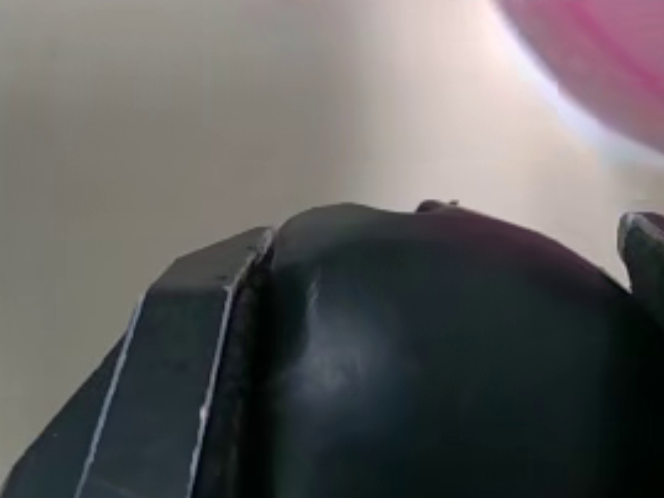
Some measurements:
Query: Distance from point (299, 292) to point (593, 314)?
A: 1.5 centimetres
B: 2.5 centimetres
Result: B
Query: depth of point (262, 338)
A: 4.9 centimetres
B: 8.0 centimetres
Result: B
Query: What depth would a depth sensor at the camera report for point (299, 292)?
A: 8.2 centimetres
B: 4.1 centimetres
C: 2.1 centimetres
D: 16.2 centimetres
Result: A
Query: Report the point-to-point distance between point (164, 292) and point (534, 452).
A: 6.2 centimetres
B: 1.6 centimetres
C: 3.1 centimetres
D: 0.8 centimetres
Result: C
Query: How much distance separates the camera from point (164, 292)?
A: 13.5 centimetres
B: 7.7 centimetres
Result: B
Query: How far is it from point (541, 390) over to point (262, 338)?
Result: 2.3 centimetres
